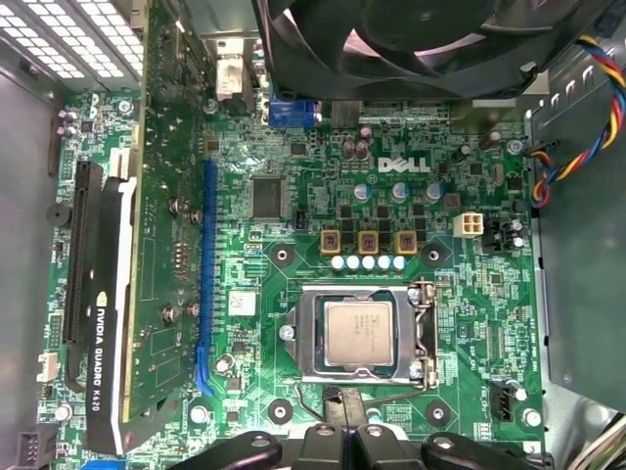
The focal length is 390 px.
Operator: Measure how far the graphics card at column 109, row 323 and the cpu at column 359, row 334 are from each other. Give it in inches. Just the number.
Robot: 4
Operator: How far away from the viewer does the graphics card at column 109, row 323 sit in inches? Just the number.
Robot: 5
Operator: How far from the camera would you say the surface at column 508, row 172 is in inches? Just the number.
Robot: 8
Operator: What distance separates the black fan at column 411, row 39 from the camera in inches? Just the number.
Robot: 4
Operator: Give me the depth of the green motherboard at column 469, row 323. Give it in inches. Just the number.
Robot: 7
